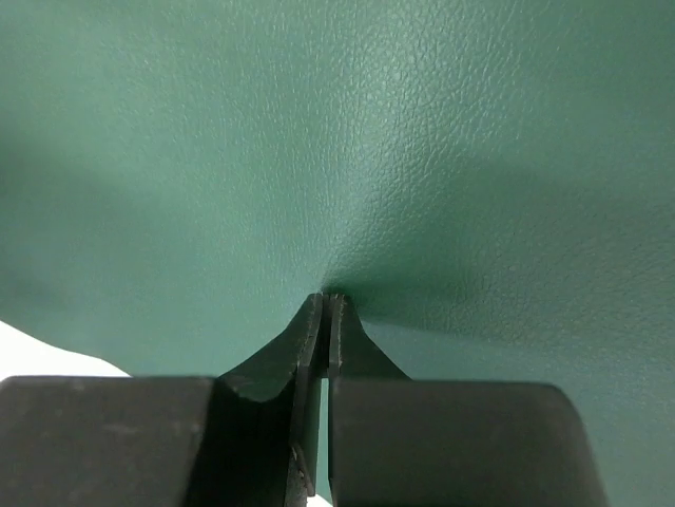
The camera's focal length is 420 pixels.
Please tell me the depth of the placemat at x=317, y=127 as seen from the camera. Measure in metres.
0.128 metres
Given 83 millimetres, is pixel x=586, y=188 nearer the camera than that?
no
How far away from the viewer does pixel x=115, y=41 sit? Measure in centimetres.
14.0 centimetres
